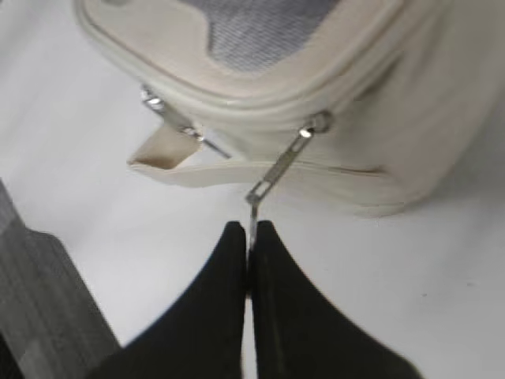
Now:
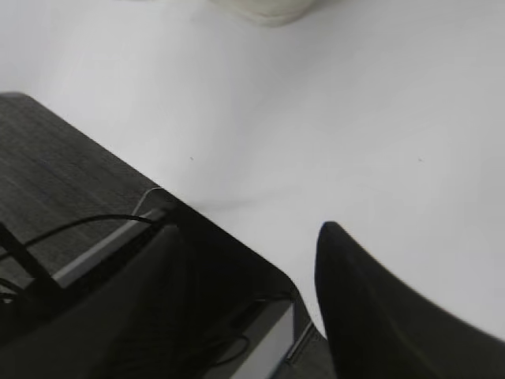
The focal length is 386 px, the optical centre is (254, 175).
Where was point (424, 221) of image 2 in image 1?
out of view
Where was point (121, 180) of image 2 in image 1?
hidden
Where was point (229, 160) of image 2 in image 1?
hidden
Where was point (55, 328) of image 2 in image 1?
on the gripper
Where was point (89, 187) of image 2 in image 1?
hidden
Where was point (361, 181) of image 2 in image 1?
out of view
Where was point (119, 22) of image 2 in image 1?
[112, 100]
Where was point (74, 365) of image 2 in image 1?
on the gripper
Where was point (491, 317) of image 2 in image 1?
out of view
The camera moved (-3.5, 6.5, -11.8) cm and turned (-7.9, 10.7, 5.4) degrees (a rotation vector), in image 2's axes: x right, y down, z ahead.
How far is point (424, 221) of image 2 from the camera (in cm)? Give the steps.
In image 1: out of view, so can't triangulate
Depth by eye: about 28.9 cm
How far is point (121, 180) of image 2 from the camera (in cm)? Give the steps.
In image 1: hidden, so can't triangulate
Depth by eye: about 114.5 cm
